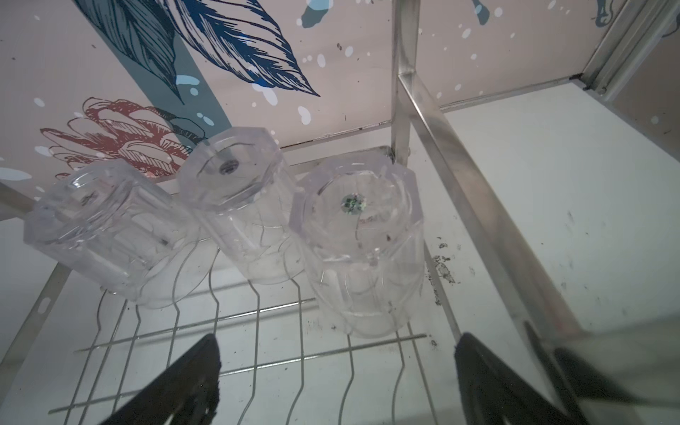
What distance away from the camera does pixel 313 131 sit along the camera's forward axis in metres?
0.388

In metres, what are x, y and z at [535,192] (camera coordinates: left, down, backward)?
(-0.215, -0.018, -0.262)

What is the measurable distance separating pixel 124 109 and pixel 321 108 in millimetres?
274

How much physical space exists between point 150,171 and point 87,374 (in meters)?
0.281

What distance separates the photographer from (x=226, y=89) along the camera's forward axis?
331 mm

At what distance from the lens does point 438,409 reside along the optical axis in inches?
6.99

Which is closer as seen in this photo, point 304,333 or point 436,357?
point 436,357

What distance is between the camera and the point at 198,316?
24.5 cm

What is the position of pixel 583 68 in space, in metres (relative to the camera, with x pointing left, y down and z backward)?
(-0.379, -0.205, -0.369)

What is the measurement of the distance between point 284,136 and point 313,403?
33.1 cm

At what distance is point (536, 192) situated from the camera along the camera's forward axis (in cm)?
26.1

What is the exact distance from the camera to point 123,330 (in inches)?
9.81

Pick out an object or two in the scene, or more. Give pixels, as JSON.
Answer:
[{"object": "end glass", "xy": [360, 250]}]

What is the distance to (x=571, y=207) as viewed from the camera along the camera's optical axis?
246 mm

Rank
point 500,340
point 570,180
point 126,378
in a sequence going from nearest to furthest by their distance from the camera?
point 500,340, point 126,378, point 570,180

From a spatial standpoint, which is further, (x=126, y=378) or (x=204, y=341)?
(x=126, y=378)

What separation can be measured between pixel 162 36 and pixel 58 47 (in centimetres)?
11.6

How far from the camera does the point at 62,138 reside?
0.346m
